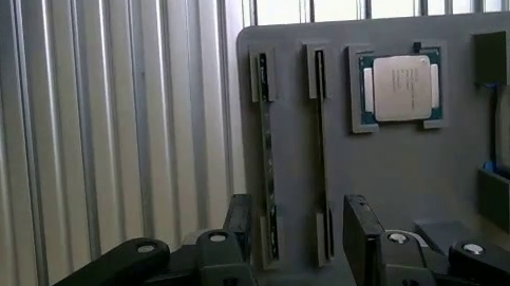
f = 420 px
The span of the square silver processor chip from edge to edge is 0.038 metres.
